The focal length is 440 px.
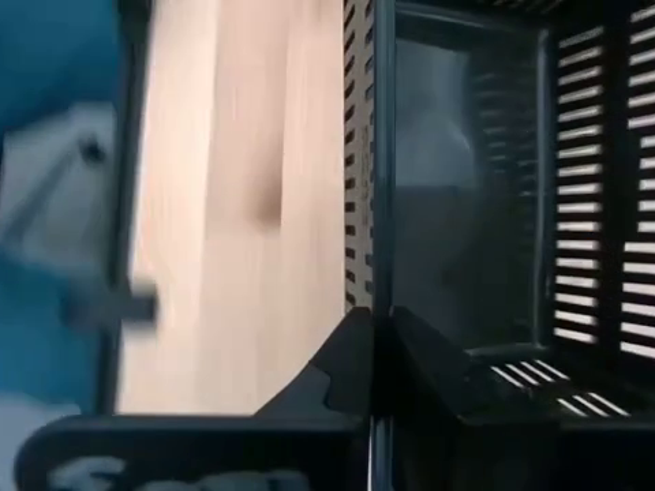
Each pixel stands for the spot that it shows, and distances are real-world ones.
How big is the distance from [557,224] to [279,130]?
16.3 cm

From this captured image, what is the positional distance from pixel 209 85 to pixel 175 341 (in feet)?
0.514

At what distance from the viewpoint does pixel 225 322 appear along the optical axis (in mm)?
255

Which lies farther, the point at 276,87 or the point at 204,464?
the point at 276,87

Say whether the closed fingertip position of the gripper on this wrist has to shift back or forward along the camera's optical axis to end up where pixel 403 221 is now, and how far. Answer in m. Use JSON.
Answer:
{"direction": "forward", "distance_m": 0.060}

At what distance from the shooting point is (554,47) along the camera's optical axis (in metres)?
0.179

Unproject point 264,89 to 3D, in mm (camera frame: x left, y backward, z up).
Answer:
(39, -273, 95)

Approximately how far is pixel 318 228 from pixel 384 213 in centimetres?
15.4

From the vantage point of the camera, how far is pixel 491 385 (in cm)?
6.7

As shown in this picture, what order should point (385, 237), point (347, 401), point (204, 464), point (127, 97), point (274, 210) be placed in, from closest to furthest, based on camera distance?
point (204, 464) < point (347, 401) < point (385, 237) < point (274, 210) < point (127, 97)

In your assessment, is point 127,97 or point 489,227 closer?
point 489,227

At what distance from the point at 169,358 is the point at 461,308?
0.554 feet

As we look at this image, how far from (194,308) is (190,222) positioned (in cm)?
5.1

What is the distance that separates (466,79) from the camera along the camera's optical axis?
0.173m

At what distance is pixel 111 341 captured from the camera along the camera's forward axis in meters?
0.258

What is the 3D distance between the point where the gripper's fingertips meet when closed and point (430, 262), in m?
0.070

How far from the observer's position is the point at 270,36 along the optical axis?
278 millimetres

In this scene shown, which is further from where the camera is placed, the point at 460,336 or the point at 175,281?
the point at 175,281

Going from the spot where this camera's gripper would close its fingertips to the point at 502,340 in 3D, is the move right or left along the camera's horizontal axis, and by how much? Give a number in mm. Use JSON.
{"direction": "right", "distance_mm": 59}

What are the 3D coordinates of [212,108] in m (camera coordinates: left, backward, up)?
(0.071, -0.275, 0.084)

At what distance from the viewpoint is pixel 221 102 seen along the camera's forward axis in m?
0.275

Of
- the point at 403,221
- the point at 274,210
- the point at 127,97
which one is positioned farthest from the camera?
the point at 127,97

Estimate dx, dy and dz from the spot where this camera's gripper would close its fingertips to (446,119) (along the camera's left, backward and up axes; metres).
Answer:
(-0.034, -0.063, 0.068)

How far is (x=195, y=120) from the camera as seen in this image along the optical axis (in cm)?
27.5

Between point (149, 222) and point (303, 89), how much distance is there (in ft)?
0.403

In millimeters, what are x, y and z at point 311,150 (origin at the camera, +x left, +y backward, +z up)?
(9, -264, 56)

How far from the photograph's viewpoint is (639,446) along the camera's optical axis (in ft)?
0.116
